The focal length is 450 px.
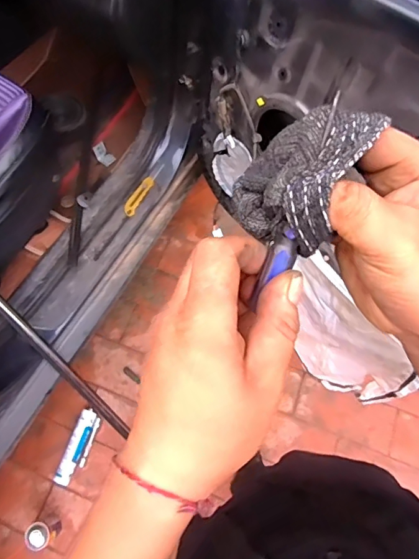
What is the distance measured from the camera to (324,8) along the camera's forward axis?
2.165 ft

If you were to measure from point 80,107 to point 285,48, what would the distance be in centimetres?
77.1

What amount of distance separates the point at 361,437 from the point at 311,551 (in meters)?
1.14

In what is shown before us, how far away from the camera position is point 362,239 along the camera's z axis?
0.724 ft

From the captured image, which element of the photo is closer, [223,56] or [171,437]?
[171,437]

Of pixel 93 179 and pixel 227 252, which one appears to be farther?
pixel 93 179

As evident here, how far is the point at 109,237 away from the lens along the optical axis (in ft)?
3.80

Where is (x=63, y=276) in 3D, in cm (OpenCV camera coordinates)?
(-36.6, -0.9, 108.2)

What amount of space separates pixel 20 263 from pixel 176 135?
21.23 inches

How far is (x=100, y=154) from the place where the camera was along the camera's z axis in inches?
50.95

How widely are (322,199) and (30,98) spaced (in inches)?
36.62

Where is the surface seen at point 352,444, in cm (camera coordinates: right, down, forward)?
(42.4, 49.2, 141.8)

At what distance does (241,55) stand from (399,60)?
0.29m

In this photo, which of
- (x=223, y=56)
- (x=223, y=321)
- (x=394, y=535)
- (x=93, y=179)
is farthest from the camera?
(x=93, y=179)

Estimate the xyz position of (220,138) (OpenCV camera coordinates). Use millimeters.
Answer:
(22, -325, 1027)

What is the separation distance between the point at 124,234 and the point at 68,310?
0.814 feet

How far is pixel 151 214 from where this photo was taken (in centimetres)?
121.5

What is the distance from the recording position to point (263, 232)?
0.822 feet

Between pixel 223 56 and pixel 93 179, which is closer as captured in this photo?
pixel 223 56

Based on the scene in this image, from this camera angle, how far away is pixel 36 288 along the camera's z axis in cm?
103.7

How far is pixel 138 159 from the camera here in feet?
4.02

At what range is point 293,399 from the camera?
1.50 metres

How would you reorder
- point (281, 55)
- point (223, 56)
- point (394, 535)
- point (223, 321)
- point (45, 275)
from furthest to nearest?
point (45, 275) > point (223, 56) > point (281, 55) > point (394, 535) > point (223, 321)
